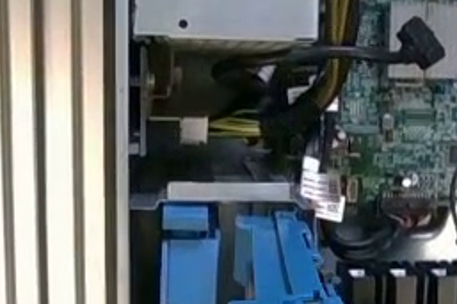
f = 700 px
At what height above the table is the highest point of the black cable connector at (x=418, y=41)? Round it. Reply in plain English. It reaches 0.09 meters.
